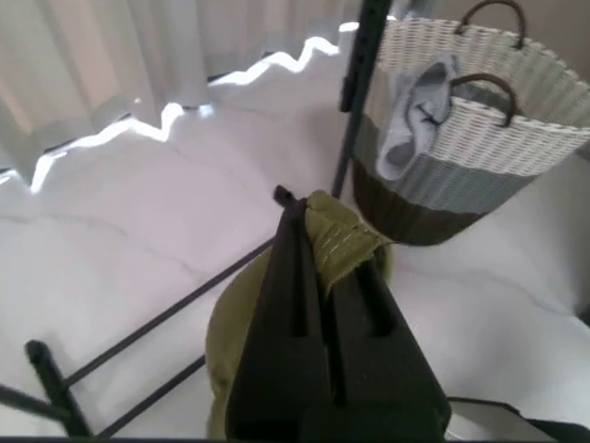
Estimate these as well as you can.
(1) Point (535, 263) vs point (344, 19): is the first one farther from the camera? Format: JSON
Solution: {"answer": false}
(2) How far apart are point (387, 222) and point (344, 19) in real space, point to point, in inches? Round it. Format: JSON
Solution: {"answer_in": 38}
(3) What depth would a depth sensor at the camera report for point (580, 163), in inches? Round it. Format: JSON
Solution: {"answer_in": 52}
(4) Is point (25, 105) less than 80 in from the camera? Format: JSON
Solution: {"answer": true}
